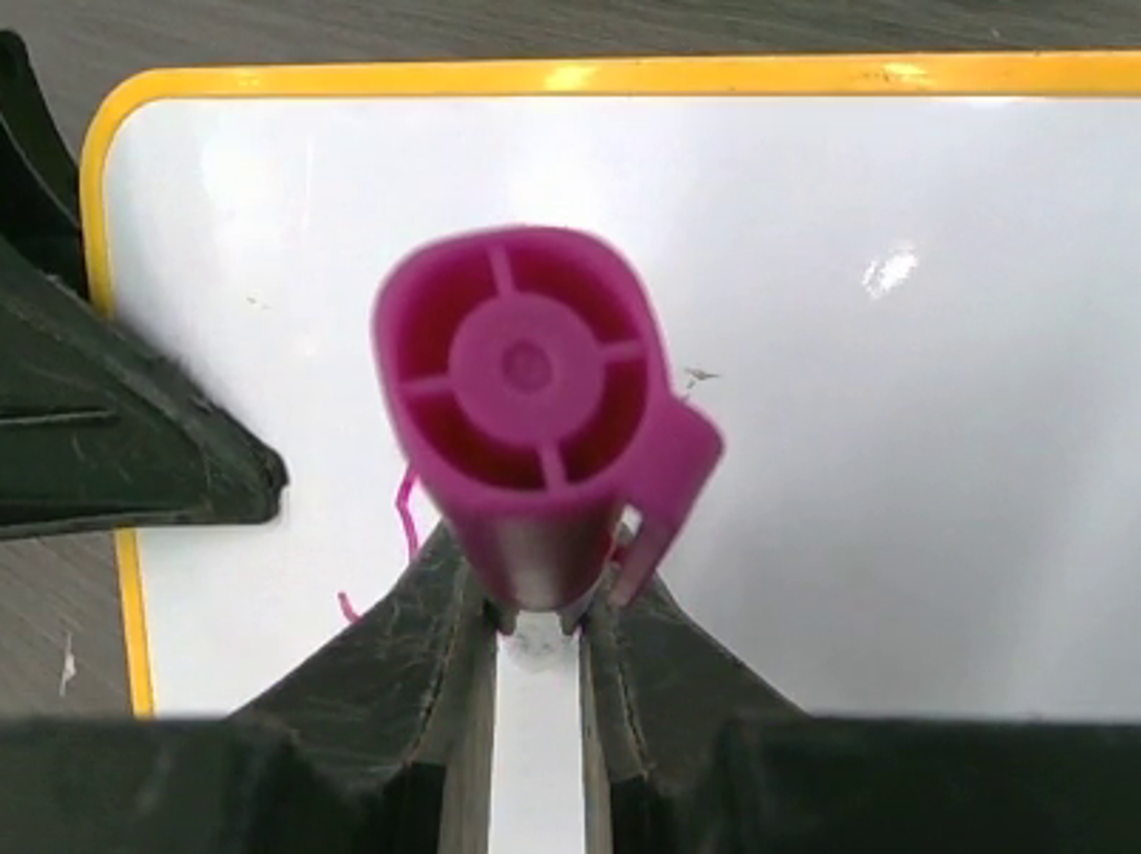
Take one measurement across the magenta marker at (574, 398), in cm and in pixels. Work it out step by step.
Real size ≈ 1.4 cm
Edge pixels: (421, 479), (662, 352)
Size in the image = √((662 − 421)² + (479 − 352)²) = 272 px
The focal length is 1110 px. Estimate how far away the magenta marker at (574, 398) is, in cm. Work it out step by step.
Depth = focal length × real size / size in the image = 1110 × 1.4 / 272 = 5.7 cm
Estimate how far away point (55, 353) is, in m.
0.217
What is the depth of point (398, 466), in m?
0.211
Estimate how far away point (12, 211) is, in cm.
24.1
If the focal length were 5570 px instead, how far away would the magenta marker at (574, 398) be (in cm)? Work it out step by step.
Depth = focal length × real size / size in the image = 5570 × 1.4 / 272 = 28.7 cm
